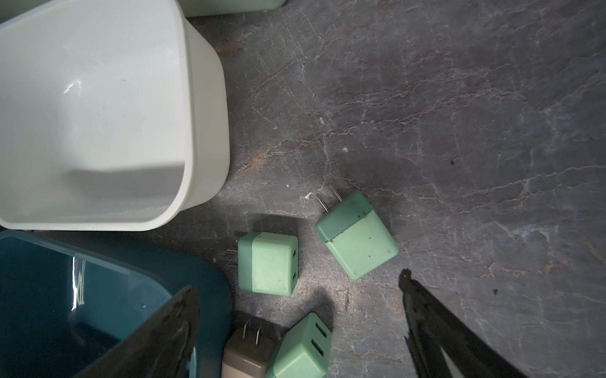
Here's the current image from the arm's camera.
- Which way and how far, horizontally and vertically, to line the fingers up with the white tub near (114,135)? I need it in centimetres.
- Left: 20.7 cm, up: 2.8 cm
- Please report the left/right offset of the dark teal storage box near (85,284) from the gripper. I need it in centimetres.
- Left: 26.6 cm
- The mint green plug near (352,230): nearer than 3 cm to the end effector's fingertips? (Y/N)
- N
- How far ahead of your fingertips is the white tub, counting only the way the gripper faces? I need it in centimetres.
- Approximately 16.9 cm
- Tool tip moves 30 cm along its heading. Still short of the dark teal storage box afterwards? (Y/N)
- N
